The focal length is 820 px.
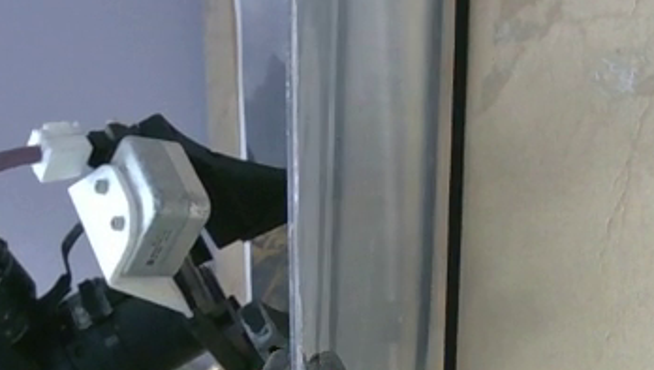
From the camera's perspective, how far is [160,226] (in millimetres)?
301

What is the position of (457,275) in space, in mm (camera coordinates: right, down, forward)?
(61, 43, 384)

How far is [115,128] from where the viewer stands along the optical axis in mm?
324

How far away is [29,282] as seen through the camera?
36.2cm

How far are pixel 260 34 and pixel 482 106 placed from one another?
336mm

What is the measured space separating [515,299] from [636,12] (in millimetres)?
124

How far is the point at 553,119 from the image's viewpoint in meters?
0.318

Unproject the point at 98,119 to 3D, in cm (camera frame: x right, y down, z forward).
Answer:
(-23.9, -6.7, 86.3)

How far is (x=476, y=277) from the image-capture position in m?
0.368

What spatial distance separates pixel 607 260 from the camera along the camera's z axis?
287mm

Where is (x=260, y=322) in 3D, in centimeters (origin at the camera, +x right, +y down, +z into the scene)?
(-2.7, 5.5, 32.3)

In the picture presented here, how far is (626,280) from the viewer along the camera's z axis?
0.279 metres

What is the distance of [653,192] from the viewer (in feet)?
0.880

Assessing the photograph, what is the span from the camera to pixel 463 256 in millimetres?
380
